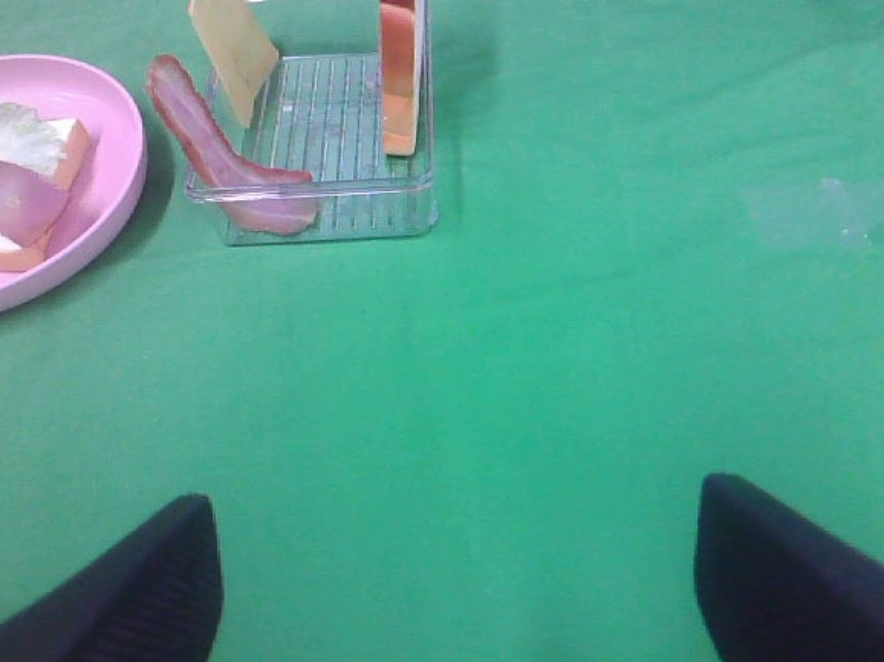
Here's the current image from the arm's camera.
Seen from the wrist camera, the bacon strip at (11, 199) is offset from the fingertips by 22.8 centimeters to the left.
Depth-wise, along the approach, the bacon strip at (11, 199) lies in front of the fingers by 32.2 centimeters.
